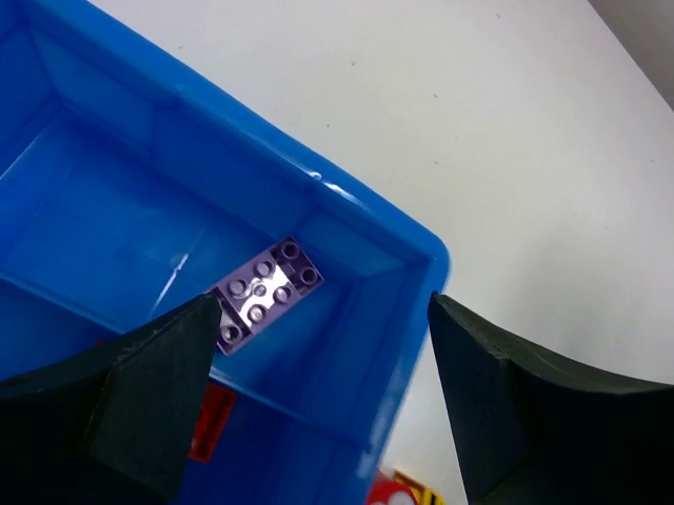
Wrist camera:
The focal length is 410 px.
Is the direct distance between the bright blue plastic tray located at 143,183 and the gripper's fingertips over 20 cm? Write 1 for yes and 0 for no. 0
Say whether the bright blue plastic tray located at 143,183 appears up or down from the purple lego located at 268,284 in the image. up
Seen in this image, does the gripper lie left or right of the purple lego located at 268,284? right
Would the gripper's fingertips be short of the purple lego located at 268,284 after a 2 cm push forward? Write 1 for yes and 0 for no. 1
